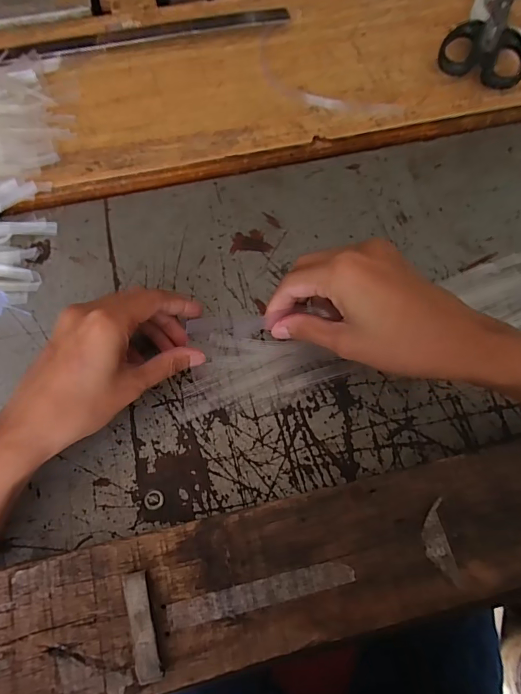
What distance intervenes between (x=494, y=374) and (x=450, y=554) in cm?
8.9

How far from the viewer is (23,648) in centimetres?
17.7

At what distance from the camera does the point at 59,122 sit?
367 mm

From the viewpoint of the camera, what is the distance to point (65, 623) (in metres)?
0.182

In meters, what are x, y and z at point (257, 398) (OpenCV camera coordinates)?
(-0.002, 0.036, 0.278)

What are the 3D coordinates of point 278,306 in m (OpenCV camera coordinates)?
(0.011, -0.024, 0.256)

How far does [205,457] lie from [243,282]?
133 mm

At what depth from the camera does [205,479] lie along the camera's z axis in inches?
10.08

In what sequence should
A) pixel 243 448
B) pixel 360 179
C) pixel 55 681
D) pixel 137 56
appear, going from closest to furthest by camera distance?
pixel 55 681, pixel 243 448, pixel 360 179, pixel 137 56

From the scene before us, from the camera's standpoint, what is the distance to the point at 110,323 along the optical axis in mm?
226

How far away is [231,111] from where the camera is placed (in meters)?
0.377

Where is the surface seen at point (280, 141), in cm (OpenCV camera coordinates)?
(1.6, -17.2, 36.2)

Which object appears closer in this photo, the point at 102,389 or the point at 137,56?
the point at 102,389

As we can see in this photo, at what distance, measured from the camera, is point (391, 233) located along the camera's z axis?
33.5 cm

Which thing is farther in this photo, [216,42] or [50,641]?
[216,42]

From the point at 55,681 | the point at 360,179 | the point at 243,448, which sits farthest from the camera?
the point at 360,179

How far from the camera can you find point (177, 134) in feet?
1.199

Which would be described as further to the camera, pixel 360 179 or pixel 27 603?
pixel 360 179

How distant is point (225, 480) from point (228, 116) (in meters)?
0.308

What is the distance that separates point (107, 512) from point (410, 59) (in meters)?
0.461

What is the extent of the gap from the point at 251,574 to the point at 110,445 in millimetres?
126

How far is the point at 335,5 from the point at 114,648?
21.93 inches

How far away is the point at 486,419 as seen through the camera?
27.3cm
